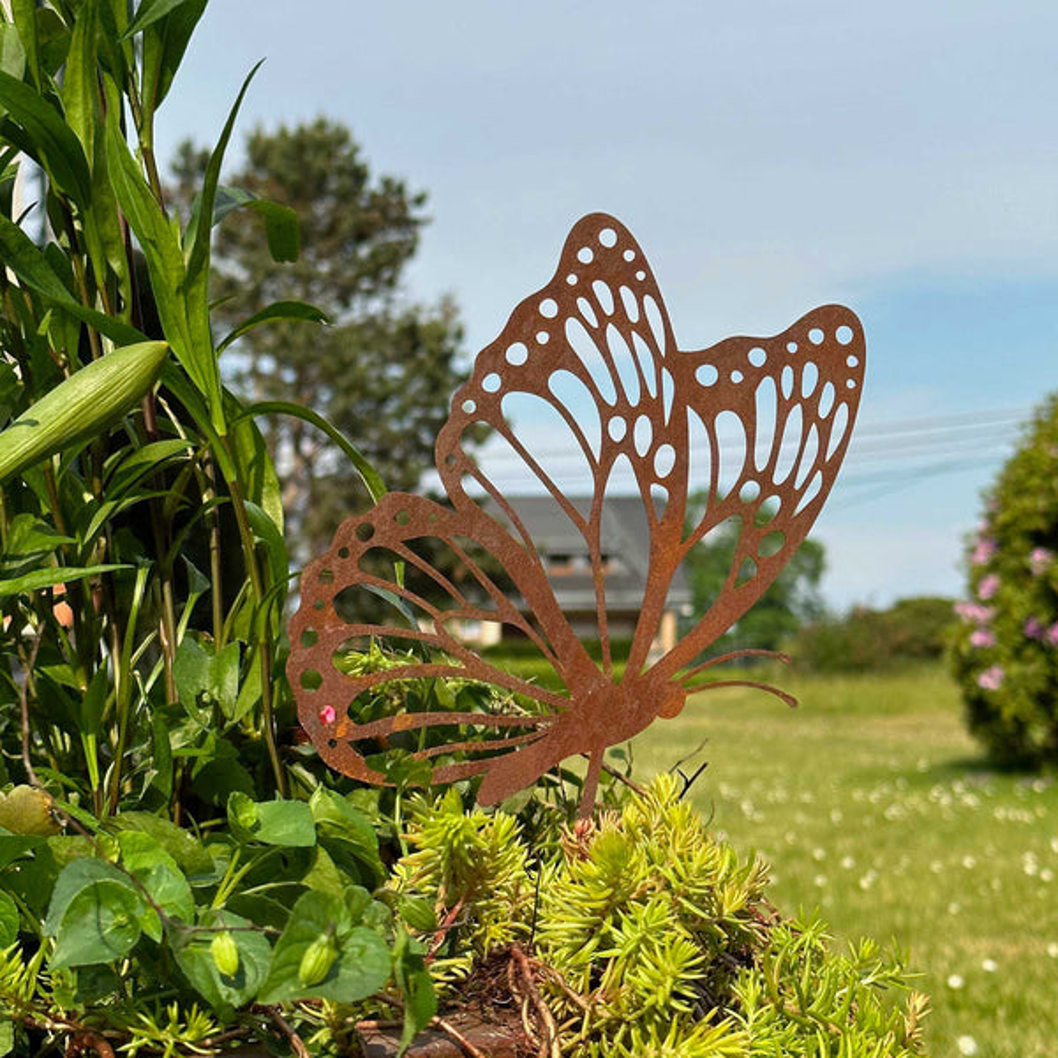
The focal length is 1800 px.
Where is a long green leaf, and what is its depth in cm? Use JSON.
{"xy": [330, 432], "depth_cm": 94.1}
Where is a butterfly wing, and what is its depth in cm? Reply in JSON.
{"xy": [418, 639], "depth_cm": 92.0}
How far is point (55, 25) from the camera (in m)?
0.99
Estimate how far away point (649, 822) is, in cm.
88.3
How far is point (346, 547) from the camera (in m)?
0.89
